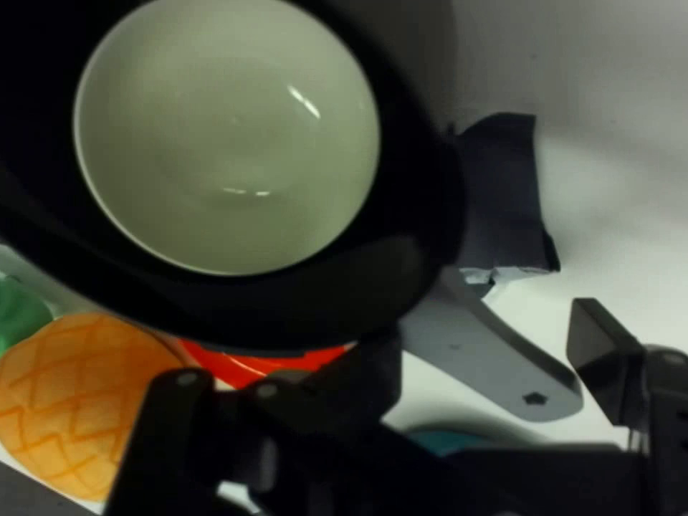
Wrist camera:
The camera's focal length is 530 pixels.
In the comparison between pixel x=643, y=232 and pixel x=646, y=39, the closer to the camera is pixel x=646, y=39.
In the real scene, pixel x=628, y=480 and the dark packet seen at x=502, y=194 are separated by 10.2 cm, point to point.
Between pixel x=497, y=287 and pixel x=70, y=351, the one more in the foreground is pixel x=497, y=287.
